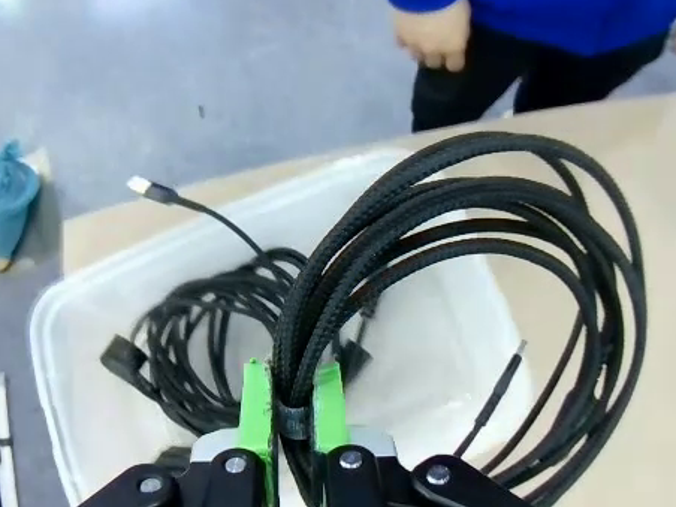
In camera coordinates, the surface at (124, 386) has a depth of 44.4 cm.
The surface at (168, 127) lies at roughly 158.3 cm from the camera.
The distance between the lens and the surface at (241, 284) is 40.8 cm.
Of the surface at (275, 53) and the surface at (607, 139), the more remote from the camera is the surface at (275, 53).
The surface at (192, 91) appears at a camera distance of 160.5 cm.
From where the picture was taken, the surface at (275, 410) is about 14.1 cm away.
